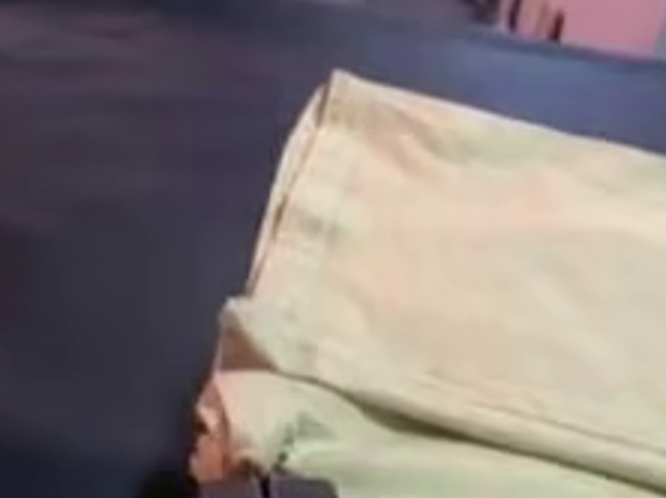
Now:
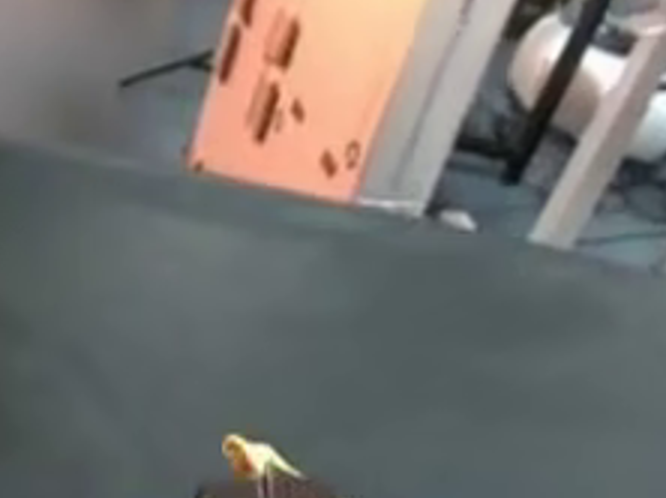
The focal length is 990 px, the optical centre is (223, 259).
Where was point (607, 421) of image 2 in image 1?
out of view
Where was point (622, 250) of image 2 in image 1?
out of view
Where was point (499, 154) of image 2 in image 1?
out of view
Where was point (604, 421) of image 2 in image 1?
out of view
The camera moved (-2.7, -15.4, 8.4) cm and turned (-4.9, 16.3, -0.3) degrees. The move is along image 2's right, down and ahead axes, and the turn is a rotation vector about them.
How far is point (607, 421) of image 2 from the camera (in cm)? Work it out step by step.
Same point in image 1: out of view, so can't triangulate
Depth by eye ≈ 45.5 cm
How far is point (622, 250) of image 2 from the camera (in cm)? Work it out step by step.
Same point in image 1: out of view, so can't triangulate
Depth by eye ≈ 247.9 cm
